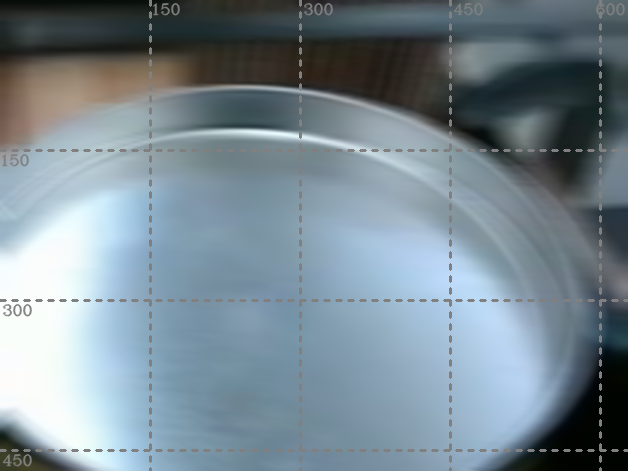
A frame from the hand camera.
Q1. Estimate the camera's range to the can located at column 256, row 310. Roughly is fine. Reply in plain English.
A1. I'd estimate 0.10 m.

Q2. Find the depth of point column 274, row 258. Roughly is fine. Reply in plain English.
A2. Roughly 0.10 m from the viewpoint.

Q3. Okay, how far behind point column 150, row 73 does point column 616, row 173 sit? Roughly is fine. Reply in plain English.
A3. 1.44 m more distance.

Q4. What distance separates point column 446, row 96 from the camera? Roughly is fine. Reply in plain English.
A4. Somewhere near 0.44 m.

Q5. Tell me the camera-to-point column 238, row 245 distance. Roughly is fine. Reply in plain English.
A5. That's 0.10 m.

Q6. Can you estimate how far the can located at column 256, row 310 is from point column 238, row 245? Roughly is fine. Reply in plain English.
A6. Roughly 0.01 m in a straight line.

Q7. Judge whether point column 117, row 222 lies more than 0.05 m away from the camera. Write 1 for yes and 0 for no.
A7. 1

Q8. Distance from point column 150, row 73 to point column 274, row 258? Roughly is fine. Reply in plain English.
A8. My estimate is 0.38 m.

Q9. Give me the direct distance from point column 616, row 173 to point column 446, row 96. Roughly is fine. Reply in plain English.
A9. That's roughly 1.57 m.

